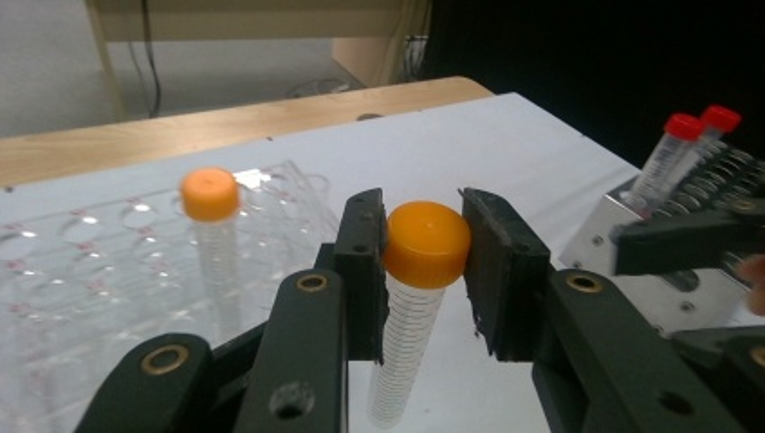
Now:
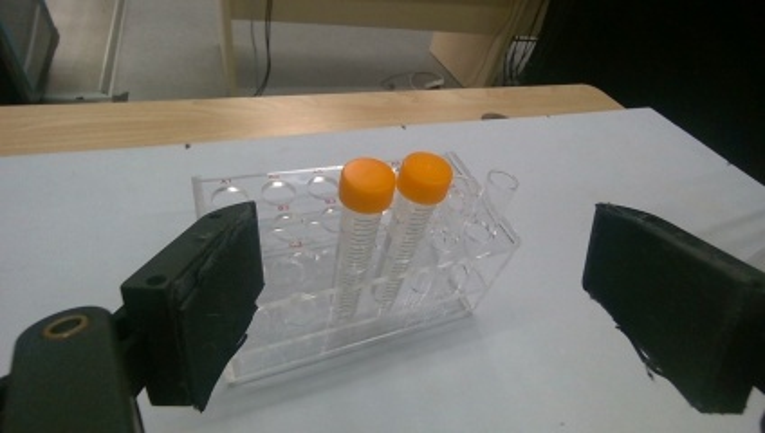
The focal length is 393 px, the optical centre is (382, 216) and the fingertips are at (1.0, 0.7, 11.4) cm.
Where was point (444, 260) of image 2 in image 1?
[275, 272]
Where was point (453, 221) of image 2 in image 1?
[288, 229]
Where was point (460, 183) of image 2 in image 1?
[296, 189]
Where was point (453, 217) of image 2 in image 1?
[288, 226]
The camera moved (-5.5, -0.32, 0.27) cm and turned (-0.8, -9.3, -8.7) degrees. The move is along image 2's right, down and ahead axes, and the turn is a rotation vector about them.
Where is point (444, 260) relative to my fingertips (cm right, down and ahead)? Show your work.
In image 1: (275, 272)
Lens distortion: small
Corrected for the turn = (275, 272) rotated by (0.8, 9.3, 8.7) degrees = (335, 253)
Shift in x = 335 − 444 = -109 px
Pixels from centre = 335 − 382 = -47 px
Depth = (focal length × move right − pixels from centre × move ahead) / shift = (393 × (-5.5) − (-47) × 0.27) / (-109) = (-2161.5 − (-12.69)) / (-109) = -2148.81 / (-109) = 19.7 cm
Right of the camera = (x − centre x) × depth / focal length = (444 − 382) × 19.7 / 393 = 3.1 cm
Down from the camera = (y − centre y) × depth / focal length = (260 − 216) × 19.7 / 393 = 2.2 cm
From the fingertips = (right, down, depth) − fingertips = (3.1, 2.2, 19.7) − (1.0, 0.7, 11.4) = (2.1, 1.5, 8.3) cm
If I closed now, would that point be between the fingertips? no
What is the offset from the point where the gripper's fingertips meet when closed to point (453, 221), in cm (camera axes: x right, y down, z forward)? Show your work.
In image 1: (288, 229)
Lens distortion: small
Corrected for the turn = (288, 229) rotated by (0.8, 9.3, 8.7) degrees = (353, 214)
Shift in x = 353 − 453 = -100 px
Pixels from centre = 353 − 382 = -29 px
Depth = (focal length × move right − pixels from centre × move ahead) / shift = (393 × (-5.5) − (-29) × 0.27) / (-100) = (-2161.5 − (-7.83)) / (-100) = -2153.67 / (-100) = 21.5 cm
Right of the camera = (x − centre x) × depth / focal length = (453 − 382) × 21.5 / 393 = 3.9 cm
Down from the camera = (y − centre y) × depth / focal length = (221 − 216) × 21.5 / 393 = 0.3 cm
From the fingertips = (right, down, depth) − fingertips = (3.9, 0.3, 21.5) − (1.0, 0.7, 11.4) = (2.9, -0.4, 10.1) cm
If I closed now, would that point be between the fingertips? no
